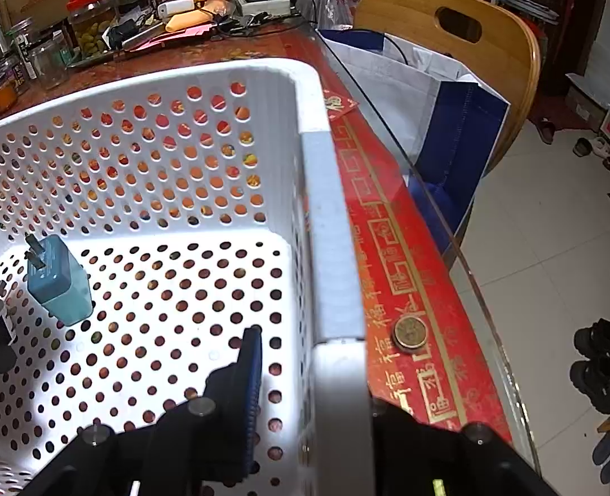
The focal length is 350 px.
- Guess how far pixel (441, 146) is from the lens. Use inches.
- Roughly 19.6 in.
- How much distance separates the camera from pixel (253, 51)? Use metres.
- Roughly 0.476 m.
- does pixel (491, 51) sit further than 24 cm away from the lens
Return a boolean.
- True
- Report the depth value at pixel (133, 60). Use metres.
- Roughly 0.501 m.
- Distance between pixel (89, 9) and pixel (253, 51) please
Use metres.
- Roughly 0.356 m.
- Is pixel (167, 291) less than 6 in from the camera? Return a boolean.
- False
